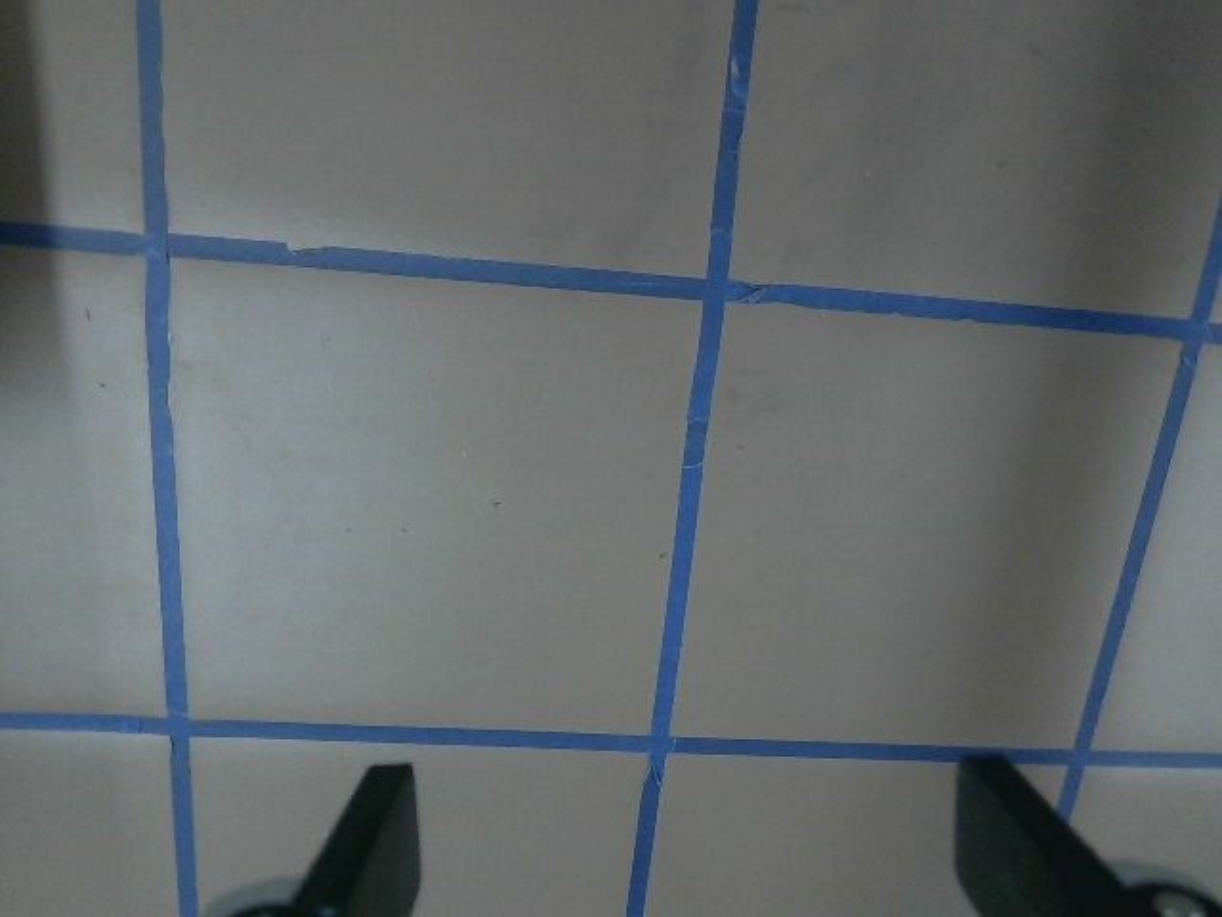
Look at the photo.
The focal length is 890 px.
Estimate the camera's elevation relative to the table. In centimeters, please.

about 41.9 cm

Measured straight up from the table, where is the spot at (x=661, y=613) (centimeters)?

about 0.0 cm

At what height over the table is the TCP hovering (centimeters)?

about 28.2 cm

